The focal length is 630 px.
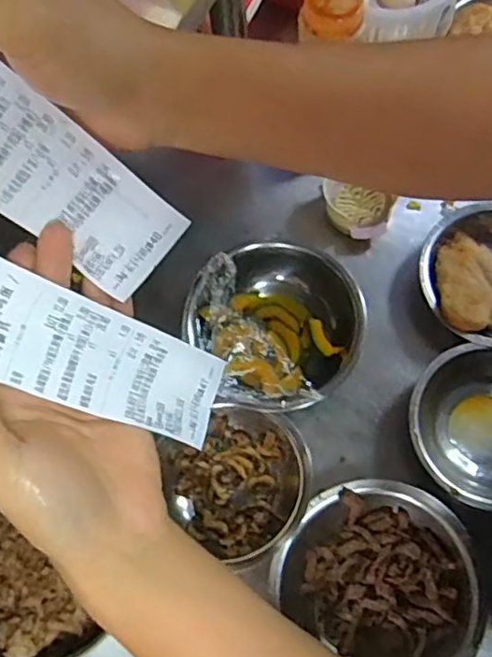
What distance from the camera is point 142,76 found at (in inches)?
10.68

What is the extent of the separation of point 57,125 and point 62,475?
0.16 m

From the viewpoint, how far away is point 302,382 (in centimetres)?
65.2

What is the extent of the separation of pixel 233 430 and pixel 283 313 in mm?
145

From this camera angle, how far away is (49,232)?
0.31 m

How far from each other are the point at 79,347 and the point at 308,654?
0.20 m

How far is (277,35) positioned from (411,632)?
0.77 metres

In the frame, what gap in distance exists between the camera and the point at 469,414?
667 millimetres

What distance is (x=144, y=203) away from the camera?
309 millimetres

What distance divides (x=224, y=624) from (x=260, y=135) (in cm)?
24.6

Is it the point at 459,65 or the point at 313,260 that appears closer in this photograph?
the point at 459,65

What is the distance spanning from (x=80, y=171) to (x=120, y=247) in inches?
1.56

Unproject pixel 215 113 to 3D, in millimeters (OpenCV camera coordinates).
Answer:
(-14, -101, 300)

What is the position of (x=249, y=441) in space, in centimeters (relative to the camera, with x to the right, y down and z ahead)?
(0.5, 12.1, 67.2)

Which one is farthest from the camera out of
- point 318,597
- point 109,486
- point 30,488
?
point 318,597

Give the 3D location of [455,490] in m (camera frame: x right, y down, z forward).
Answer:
(0.205, 0.158, 0.600)

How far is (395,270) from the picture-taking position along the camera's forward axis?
2.450 ft

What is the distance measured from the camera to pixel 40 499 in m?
0.28

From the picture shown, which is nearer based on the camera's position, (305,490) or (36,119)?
(36,119)

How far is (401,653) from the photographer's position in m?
0.58

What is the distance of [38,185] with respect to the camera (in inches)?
11.90

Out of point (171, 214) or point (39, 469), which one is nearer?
point (39, 469)

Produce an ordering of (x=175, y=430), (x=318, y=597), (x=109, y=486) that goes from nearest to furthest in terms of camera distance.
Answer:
1. (x=109, y=486)
2. (x=175, y=430)
3. (x=318, y=597)
